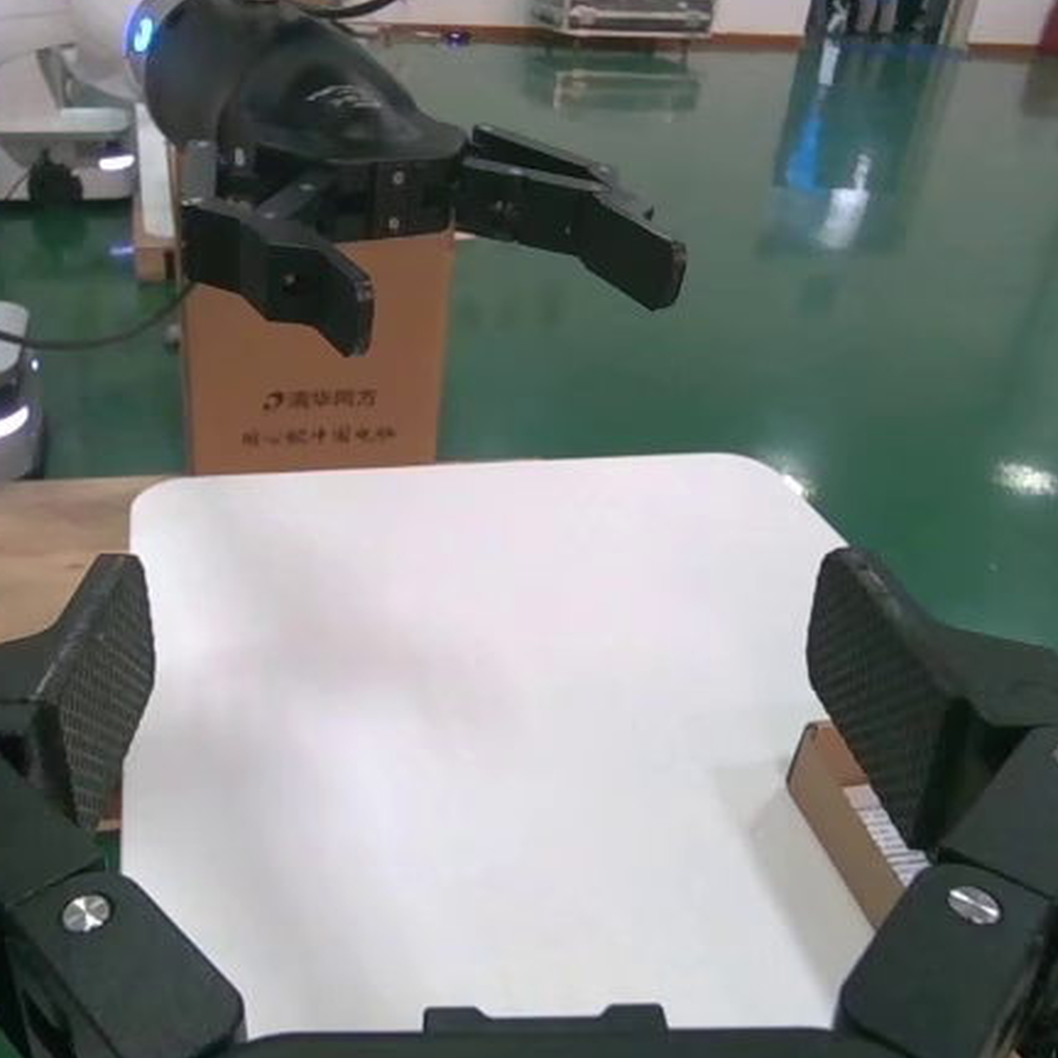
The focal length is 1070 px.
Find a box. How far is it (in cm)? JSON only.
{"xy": [297, 405], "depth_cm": 191.2}
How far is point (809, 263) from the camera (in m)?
4.064
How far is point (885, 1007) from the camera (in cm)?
7.2
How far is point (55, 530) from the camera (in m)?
2.403
